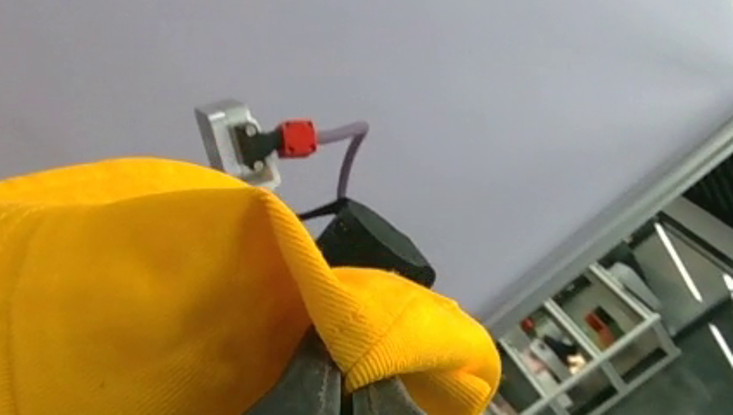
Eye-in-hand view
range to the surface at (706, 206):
492.8 centimetres
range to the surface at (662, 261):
475.1 centimetres
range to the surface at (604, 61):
83.0 centimetres
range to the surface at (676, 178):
90.9 centimetres
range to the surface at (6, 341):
13.1 centimetres
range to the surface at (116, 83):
68.9 centimetres
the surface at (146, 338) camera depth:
13.3 centimetres
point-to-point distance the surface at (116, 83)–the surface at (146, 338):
60.3 centimetres
